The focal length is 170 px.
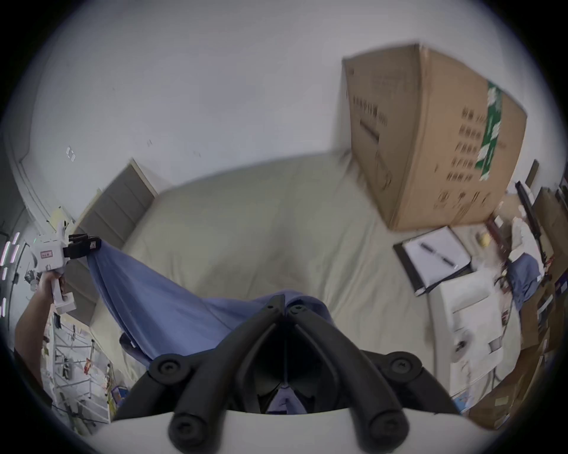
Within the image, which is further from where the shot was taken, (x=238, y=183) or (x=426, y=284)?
(x=238, y=183)

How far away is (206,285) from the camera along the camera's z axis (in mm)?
478

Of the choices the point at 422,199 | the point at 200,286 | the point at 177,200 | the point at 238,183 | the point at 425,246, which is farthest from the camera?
the point at 177,200

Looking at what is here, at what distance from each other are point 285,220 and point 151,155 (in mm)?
1124

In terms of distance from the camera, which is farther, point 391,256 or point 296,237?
point 296,237

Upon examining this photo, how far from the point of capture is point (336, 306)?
363 mm

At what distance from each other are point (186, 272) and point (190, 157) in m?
0.788

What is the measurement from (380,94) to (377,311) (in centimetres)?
57.5

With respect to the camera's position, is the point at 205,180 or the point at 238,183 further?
the point at 205,180

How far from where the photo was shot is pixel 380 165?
1.536ft

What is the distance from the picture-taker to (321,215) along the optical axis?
0.564 meters

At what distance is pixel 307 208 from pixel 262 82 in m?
0.657

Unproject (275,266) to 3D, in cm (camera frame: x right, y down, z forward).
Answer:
(-2.4, 11.2, 47.4)

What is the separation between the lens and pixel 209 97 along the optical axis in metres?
0.657

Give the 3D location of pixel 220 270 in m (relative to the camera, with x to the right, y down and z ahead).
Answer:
(-0.202, 0.138, 0.504)

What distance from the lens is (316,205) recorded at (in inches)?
23.55

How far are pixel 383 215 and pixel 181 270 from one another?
741mm

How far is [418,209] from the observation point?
373 mm

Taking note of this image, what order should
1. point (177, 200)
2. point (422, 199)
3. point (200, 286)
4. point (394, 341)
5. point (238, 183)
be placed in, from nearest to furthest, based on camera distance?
point (394, 341) < point (422, 199) < point (200, 286) < point (238, 183) < point (177, 200)

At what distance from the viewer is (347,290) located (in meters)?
0.381

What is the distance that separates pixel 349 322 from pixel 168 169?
1357mm

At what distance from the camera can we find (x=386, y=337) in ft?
0.926

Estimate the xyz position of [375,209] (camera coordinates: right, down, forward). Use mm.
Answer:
(321, -62, 528)
